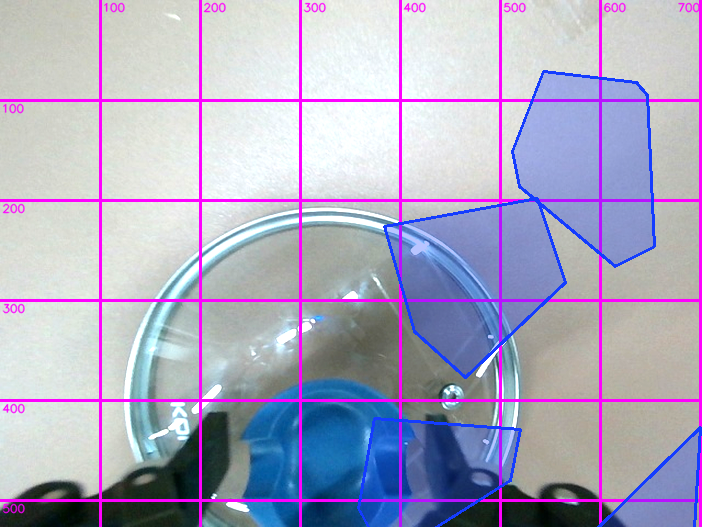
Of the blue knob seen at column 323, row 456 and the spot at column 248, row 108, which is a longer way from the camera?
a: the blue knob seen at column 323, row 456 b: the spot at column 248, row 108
b
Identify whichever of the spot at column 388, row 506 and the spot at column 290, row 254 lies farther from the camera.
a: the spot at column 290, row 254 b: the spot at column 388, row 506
a
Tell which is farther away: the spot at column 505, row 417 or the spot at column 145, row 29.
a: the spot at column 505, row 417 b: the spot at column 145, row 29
a
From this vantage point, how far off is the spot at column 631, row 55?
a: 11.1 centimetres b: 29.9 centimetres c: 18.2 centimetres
c
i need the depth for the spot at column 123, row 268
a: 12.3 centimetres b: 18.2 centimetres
b
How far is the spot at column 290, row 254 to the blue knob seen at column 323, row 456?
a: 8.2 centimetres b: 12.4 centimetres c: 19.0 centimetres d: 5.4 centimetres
a
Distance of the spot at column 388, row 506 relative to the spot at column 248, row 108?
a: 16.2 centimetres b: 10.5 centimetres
a
